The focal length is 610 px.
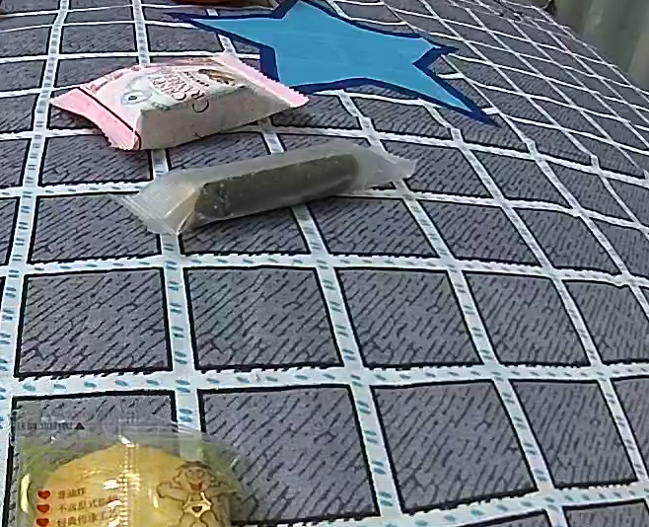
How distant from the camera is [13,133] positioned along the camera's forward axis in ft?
0.651

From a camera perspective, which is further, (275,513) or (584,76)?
(584,76)

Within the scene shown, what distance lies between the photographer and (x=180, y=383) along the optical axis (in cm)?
13.2

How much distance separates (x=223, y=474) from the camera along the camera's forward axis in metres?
0.119

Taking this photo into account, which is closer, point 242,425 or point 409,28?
point 242,425

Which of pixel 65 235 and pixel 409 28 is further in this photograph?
pixel 409 28

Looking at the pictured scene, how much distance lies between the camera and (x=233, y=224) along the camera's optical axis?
0.179 m

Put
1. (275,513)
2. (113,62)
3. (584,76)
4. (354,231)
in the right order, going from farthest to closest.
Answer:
1. (584,76)
2. (113,62)
3. (354,231)
4. (275,513)

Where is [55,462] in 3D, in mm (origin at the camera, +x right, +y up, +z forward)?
(-54, -40, 110)

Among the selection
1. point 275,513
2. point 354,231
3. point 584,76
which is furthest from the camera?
point 584,76

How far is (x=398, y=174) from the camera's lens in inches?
8.85

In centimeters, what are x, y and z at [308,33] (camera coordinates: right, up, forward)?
(-0.2, 12.9, 32.6)

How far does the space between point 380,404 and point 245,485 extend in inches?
1.60

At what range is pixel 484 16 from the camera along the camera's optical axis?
455 mm

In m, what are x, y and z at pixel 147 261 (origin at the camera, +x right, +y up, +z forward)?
(-0.047, 0.001, 0.159)

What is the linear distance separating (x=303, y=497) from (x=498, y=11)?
49.5 cm

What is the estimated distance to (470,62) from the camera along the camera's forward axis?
355 millimetres

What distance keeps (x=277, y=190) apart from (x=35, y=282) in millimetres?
78

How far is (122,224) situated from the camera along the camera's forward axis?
169 mm

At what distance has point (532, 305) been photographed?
7.37 inches

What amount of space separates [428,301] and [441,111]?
0.448 feet

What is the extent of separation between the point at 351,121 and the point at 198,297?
0.410 feet
